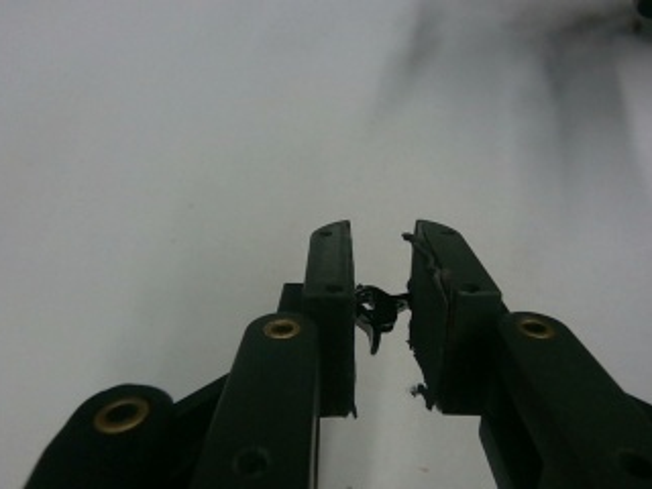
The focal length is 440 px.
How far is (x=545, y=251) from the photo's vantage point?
18.9cm

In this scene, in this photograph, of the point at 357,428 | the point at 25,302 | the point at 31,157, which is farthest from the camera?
the point at 31,157

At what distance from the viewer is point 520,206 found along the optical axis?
0.663 ft

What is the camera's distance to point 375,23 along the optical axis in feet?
0.913

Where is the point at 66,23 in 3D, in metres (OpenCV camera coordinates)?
(-0.170, -0.145, 0.293)

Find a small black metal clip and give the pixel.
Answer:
[375, 306]

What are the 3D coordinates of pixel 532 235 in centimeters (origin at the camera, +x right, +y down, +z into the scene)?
(9.2, -0.4, 19.4)

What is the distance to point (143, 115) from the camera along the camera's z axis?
0.246 metres

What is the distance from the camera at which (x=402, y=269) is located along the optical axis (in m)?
0.189

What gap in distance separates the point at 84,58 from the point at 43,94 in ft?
0.115

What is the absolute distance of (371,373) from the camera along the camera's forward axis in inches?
6.58

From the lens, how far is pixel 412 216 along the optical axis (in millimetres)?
204

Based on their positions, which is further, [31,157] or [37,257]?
[31,157]

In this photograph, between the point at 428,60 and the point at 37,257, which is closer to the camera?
the point at 37,257

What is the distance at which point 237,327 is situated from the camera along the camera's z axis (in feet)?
0.589

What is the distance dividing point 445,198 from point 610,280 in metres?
0.077

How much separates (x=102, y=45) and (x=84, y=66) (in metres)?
0.020

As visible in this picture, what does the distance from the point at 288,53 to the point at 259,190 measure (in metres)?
0.103
